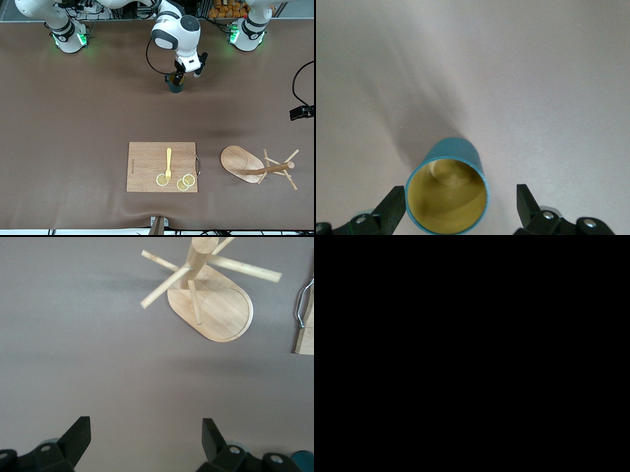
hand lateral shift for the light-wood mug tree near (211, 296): right by 136 mm
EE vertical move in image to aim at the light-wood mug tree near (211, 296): up
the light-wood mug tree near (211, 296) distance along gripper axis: 302 mm
